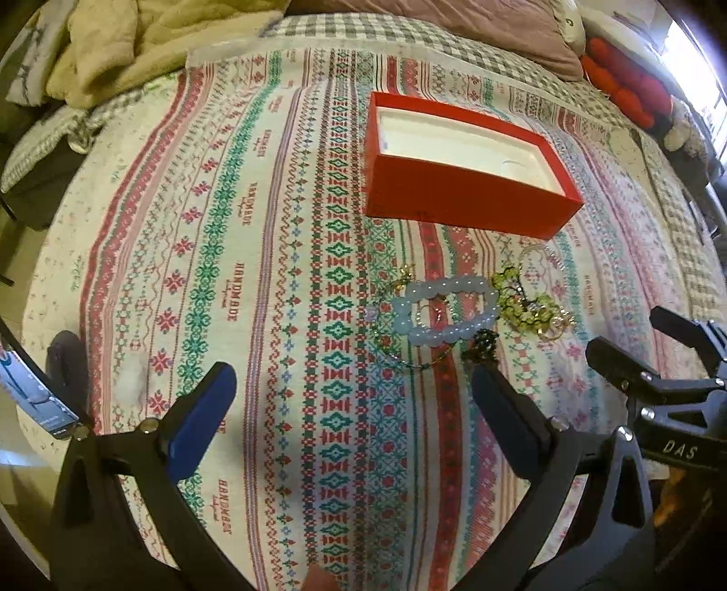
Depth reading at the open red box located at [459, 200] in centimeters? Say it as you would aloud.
Eighteen centimetres
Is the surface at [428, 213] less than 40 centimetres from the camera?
Yes
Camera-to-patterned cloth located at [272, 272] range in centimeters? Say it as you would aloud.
Eighteen centimetres
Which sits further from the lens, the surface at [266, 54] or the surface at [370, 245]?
The surface at [266, 54]
